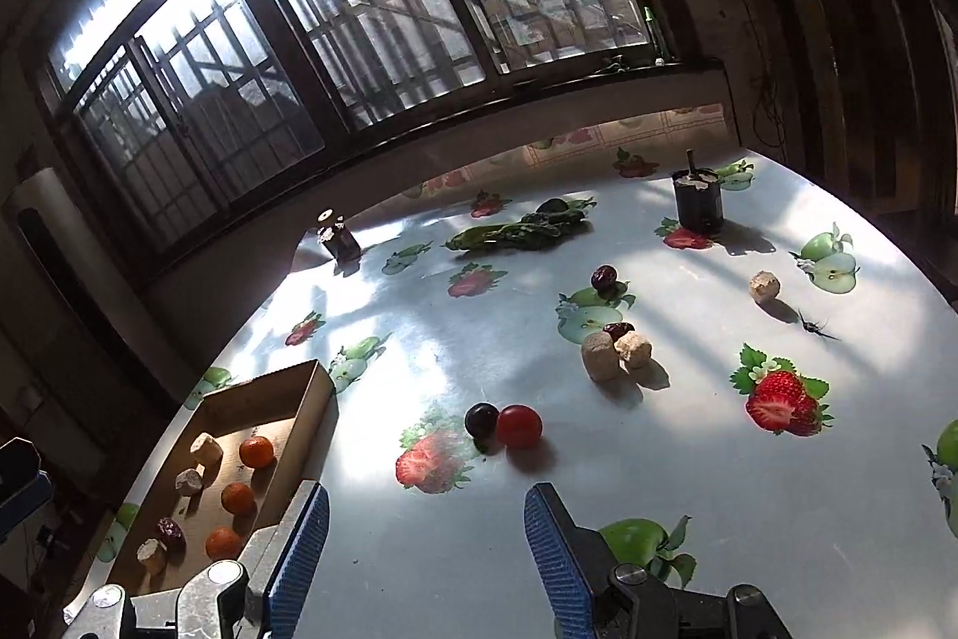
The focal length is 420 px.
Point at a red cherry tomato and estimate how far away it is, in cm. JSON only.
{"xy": [520, 424], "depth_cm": 27.7}
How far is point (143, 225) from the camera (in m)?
1.82
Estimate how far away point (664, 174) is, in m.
0.52
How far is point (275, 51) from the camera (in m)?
1.16
